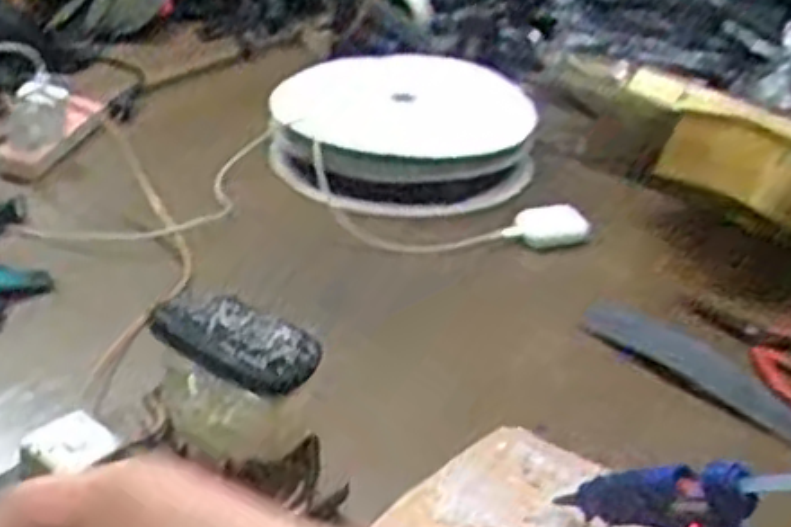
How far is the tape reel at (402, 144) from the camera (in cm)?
108.3
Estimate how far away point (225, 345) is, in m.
0.621
